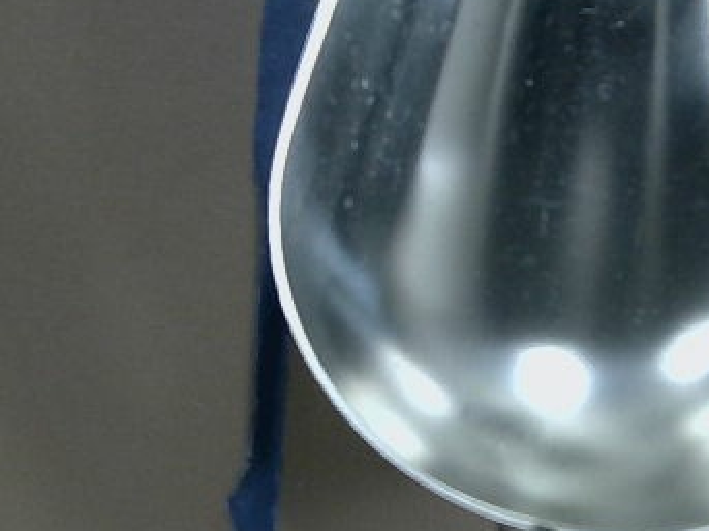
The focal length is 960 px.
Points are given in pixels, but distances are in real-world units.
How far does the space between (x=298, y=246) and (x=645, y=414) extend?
2.46 inches

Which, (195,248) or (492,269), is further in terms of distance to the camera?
(195,248)

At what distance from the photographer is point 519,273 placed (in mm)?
159

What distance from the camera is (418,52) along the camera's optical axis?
6.51 inches

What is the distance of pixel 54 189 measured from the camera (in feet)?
0.61

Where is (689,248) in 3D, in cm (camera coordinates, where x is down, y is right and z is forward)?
(-0.3, 5.8, 16.1)

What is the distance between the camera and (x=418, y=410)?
0.15 m

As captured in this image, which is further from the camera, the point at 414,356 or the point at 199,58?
the point at 199,58

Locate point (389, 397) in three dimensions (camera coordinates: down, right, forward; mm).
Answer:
(21, 5, 148)

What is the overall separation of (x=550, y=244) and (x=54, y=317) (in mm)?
94

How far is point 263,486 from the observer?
0.595 ft

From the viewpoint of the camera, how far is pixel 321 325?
0.488 feet

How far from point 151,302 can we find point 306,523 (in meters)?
0.05

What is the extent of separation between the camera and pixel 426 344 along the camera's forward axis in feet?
0.51

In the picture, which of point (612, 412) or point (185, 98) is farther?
point (185, 98)

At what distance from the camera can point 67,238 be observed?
7.31 inches

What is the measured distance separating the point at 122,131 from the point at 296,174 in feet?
0.16

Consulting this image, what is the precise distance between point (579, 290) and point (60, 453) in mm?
101

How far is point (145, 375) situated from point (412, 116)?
0.07 meters

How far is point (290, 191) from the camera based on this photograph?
153 mm

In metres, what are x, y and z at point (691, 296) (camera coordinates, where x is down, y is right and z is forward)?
(0.005, 0.057, 0.159)
